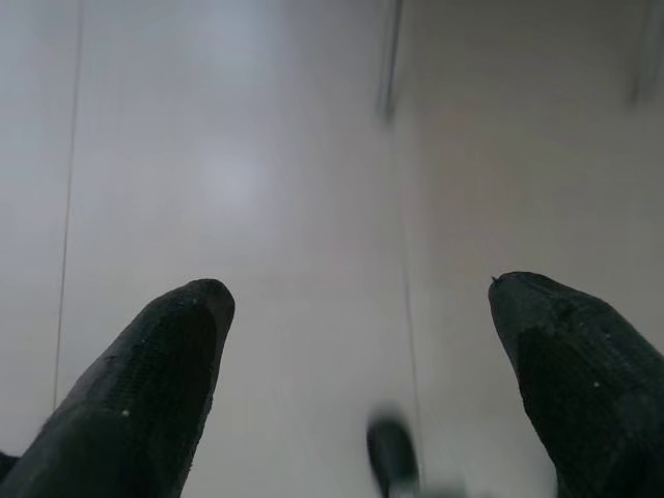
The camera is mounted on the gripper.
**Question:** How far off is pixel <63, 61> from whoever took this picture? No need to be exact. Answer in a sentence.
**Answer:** The distance between the lens and pixel <63, 61> is 86 centimeters.

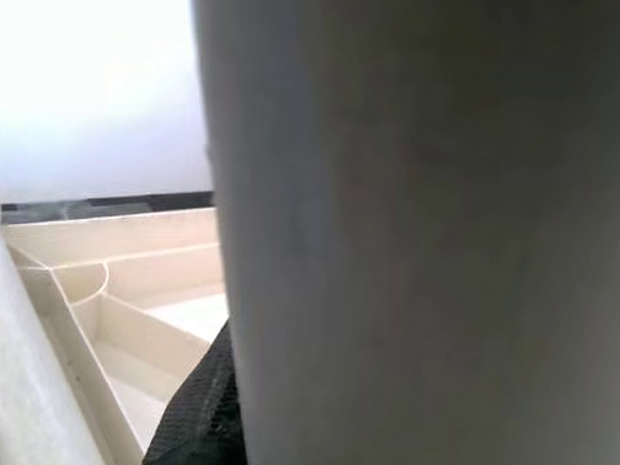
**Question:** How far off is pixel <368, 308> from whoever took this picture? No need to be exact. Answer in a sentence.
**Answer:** The distance between the lens and pixel <368, 308> is 6 centimeters.

